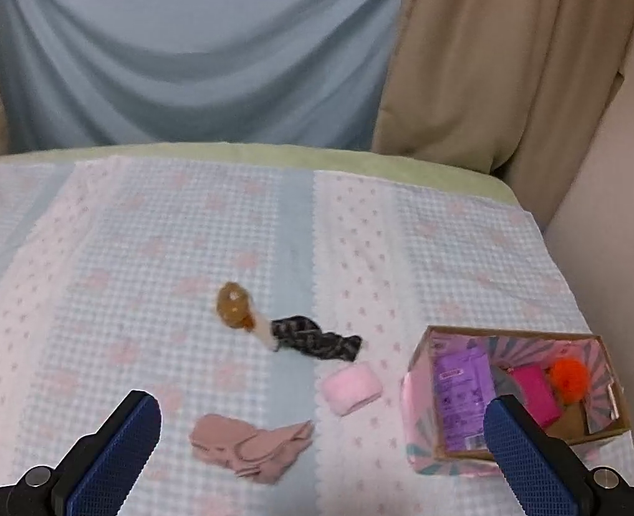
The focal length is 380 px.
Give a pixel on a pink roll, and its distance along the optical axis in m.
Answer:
(350, 390), 0.488 m

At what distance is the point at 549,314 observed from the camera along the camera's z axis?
0.641m

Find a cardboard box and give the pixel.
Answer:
(422, 404)

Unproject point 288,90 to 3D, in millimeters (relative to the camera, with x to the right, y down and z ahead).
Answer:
(-78, -467, 998)

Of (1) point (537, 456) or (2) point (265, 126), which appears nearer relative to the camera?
(1) point (537, 456)

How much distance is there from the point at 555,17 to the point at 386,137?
544 millimetres

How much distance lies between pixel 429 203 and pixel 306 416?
560mm

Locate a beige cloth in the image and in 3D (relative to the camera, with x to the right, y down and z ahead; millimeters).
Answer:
[252,446], at (-79, 227, 421)

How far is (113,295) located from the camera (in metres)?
0.571

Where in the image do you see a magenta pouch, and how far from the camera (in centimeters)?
[533, 398], 46.1 centimeters

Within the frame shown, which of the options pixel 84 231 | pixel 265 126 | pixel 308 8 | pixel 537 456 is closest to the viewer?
pixel 537 456

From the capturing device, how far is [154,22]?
816 mm

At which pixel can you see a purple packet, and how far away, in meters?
(459, 398), 0.455 meters

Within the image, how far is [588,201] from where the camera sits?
835 millimetres

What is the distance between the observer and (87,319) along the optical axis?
531 mm

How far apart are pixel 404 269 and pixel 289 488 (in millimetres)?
426

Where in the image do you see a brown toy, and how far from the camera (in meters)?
[233,305], 0.551 meters

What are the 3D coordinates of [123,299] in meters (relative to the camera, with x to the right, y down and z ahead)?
(-0.317, 0.061, 0.570)

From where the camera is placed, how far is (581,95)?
0.737 metres

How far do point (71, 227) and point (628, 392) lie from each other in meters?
1.258

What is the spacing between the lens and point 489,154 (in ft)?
2.851

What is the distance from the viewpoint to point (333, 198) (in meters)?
0.808
